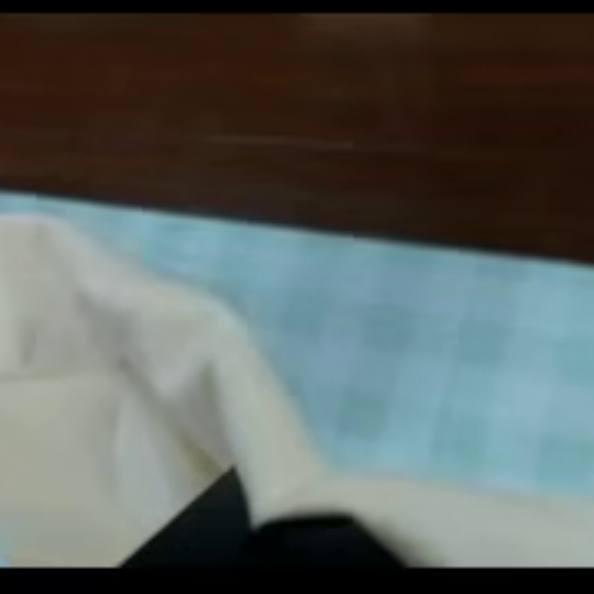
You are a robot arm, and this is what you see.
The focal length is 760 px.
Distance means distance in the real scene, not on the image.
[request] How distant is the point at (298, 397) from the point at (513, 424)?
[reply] 16.7 centimeters
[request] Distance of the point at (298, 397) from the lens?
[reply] 61.9 centimeters
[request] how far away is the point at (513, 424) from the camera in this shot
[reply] 56.8 centimeters
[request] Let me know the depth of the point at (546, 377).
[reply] 57.3 centimeters
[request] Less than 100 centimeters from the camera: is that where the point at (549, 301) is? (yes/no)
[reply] yes
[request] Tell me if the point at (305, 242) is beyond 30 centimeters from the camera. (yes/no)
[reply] yes
